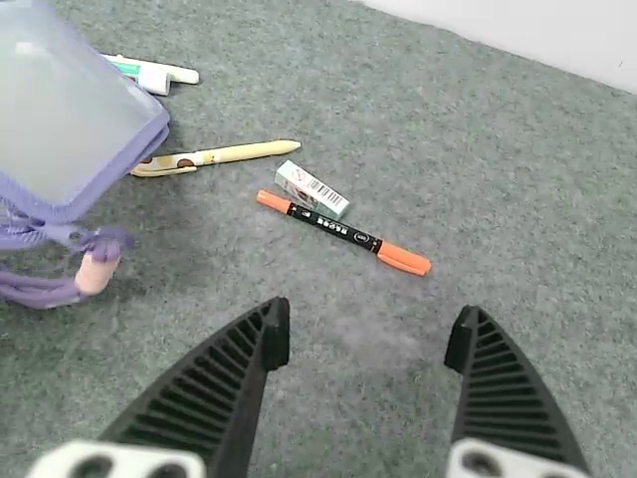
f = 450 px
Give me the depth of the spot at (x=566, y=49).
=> roughly 0.477 meters
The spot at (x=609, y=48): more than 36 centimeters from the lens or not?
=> yes
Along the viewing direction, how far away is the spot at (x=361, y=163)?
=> roughly 0.371 meters
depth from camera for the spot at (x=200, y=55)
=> roughly 0.394 meters
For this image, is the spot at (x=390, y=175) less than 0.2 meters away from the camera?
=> no
